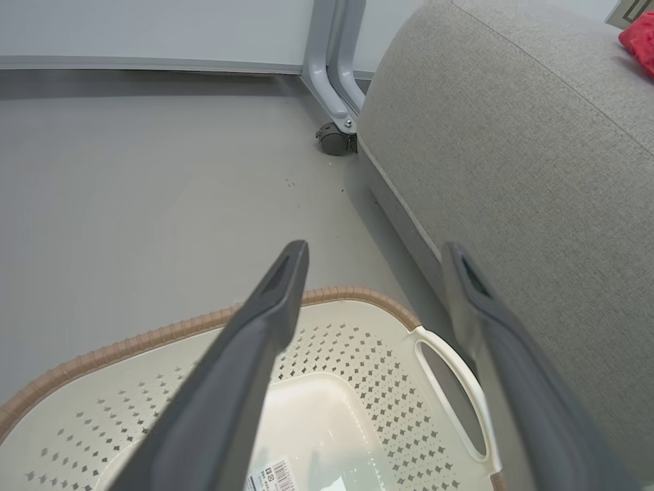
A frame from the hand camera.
Camera distance of the basket at (134,341) in centimeters? Answer: about 23.1 centimeters
Camera distance of the caster at (336,136) in centimeters? Answer: about 62.0 centimeters
Camera distance of the spot at (26,333) in centimeters? Answer: about 35.7 centimeters
Camera distance of the seat at (576,204) in centimeters? Answer: about 24.4 centimeters
Camera distance of the spot at (230,157) in centimeters? Answer: about 57.1 centimeters
Camera distance of the spot at (503,397) in centimeters? Answer: about 6.0 centimeters
how far away is the spot at (627,405) from the camera in this shot
[centimeters] Answer: about 23.0 centimeters
Any idea how far the seat at (576,204) is from the caster at (336,136) in centimeters? Answer: about 45.0 centimeters
